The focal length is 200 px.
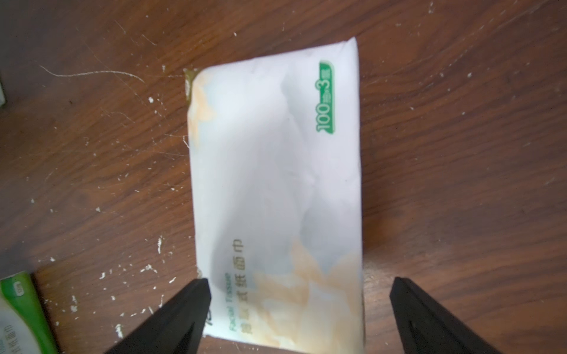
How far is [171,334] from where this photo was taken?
2.71 inches

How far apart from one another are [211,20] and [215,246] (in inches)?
6.47

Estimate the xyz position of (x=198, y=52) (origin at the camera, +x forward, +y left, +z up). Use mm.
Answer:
(165, 79, 97)

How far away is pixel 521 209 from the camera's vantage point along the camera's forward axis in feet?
0.369

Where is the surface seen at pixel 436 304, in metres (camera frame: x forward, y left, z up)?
(0.074, -0.054, -0.044)

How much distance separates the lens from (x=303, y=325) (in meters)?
0.091

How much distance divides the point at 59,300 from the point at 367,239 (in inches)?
13.59

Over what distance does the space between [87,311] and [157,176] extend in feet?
0.566

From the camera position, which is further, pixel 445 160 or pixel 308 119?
pixel 445 160

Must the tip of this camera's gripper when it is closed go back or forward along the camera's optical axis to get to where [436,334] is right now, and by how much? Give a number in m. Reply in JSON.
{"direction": "back", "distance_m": 0.028}

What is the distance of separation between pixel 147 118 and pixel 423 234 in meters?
0.240

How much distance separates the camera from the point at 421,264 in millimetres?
127

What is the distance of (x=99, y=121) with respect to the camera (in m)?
0.199

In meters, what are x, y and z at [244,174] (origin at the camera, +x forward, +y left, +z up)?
(0.095, 0.023, 0.001)

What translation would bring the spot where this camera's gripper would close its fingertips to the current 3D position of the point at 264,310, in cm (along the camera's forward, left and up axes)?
(0.0, 1.4, -0.9)

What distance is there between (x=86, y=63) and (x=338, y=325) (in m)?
0.305

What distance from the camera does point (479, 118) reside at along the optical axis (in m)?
0.116

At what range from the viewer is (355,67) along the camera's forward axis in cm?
8.4

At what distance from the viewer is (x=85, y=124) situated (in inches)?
8.03

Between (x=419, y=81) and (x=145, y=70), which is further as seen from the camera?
(x=145, y=70)

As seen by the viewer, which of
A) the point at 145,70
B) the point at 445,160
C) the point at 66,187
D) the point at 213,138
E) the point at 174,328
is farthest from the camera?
the point at 66,187

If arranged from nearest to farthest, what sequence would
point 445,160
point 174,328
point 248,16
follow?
point 174,328 < point 445,160 < point 248,16

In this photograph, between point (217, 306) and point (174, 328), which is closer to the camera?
point (174, 328)

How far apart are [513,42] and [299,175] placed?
0.142 meters

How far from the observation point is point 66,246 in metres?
0.220

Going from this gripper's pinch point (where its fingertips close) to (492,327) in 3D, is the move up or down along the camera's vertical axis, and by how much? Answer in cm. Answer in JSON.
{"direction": "down", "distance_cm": 3.4}

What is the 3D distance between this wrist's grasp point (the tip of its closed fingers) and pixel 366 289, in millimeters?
68
